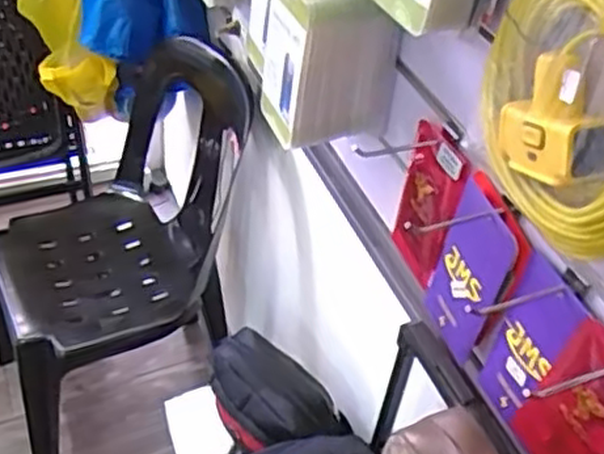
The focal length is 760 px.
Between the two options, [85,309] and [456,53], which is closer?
[456,53]

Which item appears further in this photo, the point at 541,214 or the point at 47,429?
the point at 47,429

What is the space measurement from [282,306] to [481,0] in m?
0.87

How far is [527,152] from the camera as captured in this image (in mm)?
540

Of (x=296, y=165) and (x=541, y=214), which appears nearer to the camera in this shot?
(x=541, y=214)

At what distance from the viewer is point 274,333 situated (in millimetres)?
1378

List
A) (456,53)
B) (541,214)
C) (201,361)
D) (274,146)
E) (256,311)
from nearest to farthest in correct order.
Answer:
(541,214)
(456,53)
(274,146)
(256,311)
(201,361)

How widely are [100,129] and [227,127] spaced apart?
74.6 cm

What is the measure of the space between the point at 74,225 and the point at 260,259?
1.198 ft

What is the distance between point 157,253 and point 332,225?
37.3 centimetres

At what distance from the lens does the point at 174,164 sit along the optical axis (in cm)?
209.4

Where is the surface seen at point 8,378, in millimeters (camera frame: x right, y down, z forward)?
(-632, 325, 1650)

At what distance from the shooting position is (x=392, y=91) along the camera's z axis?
2.564 ft

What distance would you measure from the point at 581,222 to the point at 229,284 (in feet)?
3.35

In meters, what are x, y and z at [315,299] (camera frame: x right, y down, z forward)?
(0.022, 0.124, 1.302)

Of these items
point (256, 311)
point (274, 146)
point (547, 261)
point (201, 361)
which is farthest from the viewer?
point (201, 361)

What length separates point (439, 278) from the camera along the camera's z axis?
0.74 m

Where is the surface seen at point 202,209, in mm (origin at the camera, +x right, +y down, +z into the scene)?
(-188, -34, 1424)

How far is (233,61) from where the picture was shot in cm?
128.2

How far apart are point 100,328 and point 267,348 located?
33.3 cm

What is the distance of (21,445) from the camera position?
1.53 m

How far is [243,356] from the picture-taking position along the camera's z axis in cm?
108.8

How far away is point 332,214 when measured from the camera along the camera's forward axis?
4.118 feet
